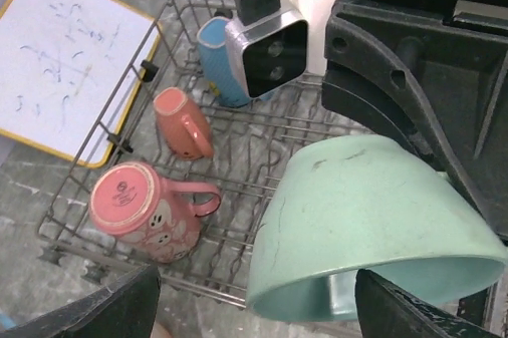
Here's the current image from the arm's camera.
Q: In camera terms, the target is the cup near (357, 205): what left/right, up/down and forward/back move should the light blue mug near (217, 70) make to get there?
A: Right: 9.1 cm; down: 20.6 cm; back: 39.8 cm.
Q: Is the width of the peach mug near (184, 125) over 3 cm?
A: Yes.
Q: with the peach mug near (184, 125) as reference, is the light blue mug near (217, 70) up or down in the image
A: Up.
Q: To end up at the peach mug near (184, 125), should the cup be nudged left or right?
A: Left.
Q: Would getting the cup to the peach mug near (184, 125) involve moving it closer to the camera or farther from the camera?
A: Farther.
